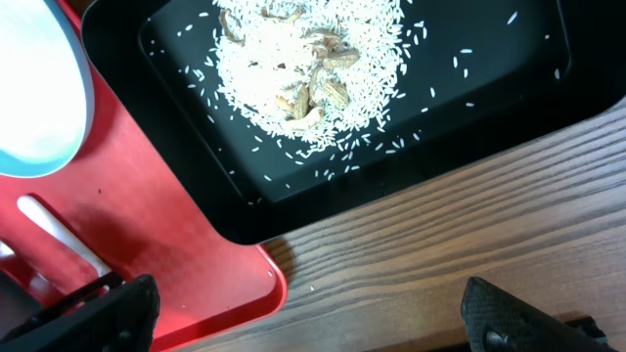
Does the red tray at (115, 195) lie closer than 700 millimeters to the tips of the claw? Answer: yes
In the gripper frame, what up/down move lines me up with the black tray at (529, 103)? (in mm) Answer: up 29
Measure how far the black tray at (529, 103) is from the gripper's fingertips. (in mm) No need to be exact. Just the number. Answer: 195
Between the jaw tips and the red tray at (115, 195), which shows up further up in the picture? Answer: the red tray at (115, 195)
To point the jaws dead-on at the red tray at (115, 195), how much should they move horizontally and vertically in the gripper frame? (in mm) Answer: left 183, down 69
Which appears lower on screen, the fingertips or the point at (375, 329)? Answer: the point at (375, 329)
